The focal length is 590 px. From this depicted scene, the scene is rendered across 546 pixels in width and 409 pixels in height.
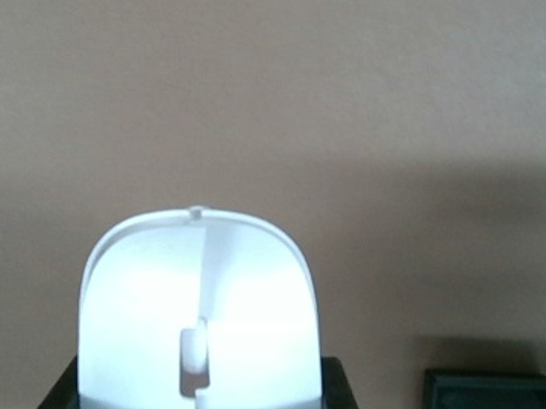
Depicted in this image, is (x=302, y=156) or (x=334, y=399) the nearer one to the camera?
(x=334, y=399)

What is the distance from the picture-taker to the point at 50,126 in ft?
1.039

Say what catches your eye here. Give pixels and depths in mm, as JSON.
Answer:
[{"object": "mouse", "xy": [196, 384], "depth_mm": 133}]

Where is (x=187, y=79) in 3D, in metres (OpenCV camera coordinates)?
(-0.047, -0.069, 0.320)

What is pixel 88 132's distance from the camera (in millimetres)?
319

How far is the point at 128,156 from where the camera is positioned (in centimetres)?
32.2

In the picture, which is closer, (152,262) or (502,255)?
(152,262)

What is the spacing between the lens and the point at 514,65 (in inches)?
13.20

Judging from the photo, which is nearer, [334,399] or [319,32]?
[334,399]

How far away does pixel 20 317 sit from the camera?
0.328 meters

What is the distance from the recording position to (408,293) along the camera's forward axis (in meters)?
0.346

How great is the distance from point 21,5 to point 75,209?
0.378ft

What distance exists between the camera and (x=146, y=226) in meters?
0.131

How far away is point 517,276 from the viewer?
1.151ft

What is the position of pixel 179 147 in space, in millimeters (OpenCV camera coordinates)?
(-52, -32, 324)

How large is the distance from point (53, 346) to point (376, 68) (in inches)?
9.48

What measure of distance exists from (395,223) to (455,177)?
43 mm

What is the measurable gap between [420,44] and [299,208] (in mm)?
114
